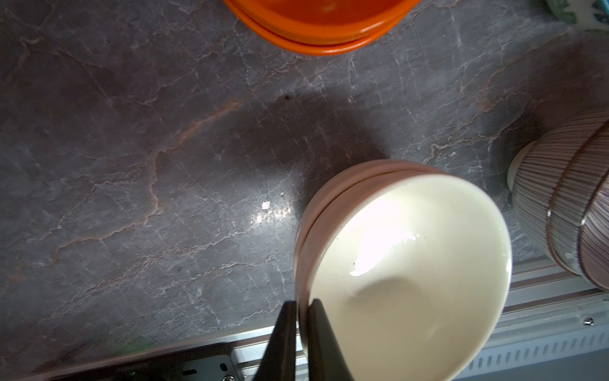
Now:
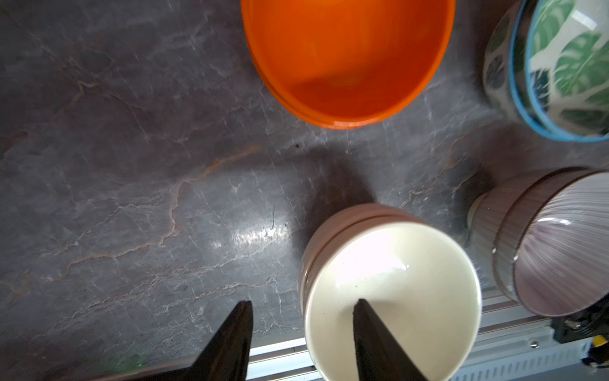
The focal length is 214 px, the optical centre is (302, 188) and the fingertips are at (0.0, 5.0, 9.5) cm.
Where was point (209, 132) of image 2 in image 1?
[179, 88]
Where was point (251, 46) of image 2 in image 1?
out of view
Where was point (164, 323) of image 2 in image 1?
[163, 305]
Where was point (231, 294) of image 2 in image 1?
[229, 274]
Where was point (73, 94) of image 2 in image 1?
[18, 54]
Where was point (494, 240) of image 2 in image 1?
[550, 197]
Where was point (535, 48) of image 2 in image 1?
out of view
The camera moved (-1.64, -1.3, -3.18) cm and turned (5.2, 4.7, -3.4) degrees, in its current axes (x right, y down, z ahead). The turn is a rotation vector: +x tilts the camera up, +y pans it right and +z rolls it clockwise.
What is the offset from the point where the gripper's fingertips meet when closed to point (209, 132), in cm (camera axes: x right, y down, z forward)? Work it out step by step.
In image 1: (179, 88)
Lens distortion: small
Corrected for the turn = (179, 88) rotated by (-5.2, -4.7, 3.4) degrees = (166, 99)
Parallax in x = 166 - 209 = -43 px
Pixels from centre = 166 - 302 = -136 px
Depth = (focal length · move right - pixels from centre · move ahead) / parallax = (214 · (-1.64) - (-136) · (-3.18)) / (-43) = (-350.96 - 432.48) / (-43) = -783.44 / (-43) = 18.2 cm
Right of the camera ≈ -7.9 cm
Down from the camera ≈ -4.5 cm
From the fingertips = (right, down, depth) - fingertips = (-7.9, -4.5, 18.2) - (0.0, 5.0, 9.5) = (-7.9, -9.5, 8.7) cm
Between the fingers? no
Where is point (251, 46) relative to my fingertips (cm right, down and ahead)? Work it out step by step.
In image 1: out of view, so can't triangulate
Estimated depth ≈ 10.6 cm
Right of the camera ≈ -2.5 cm
Down from the camera ≈ -6.6 cm
From the fingertips = (right, down, depth) - fingertips = (-2.5, -6.6, 10.6) - (0.0, 5.0, 9.5) = (-2.5, -11.6, 1.1) cm
Between the fingers? no
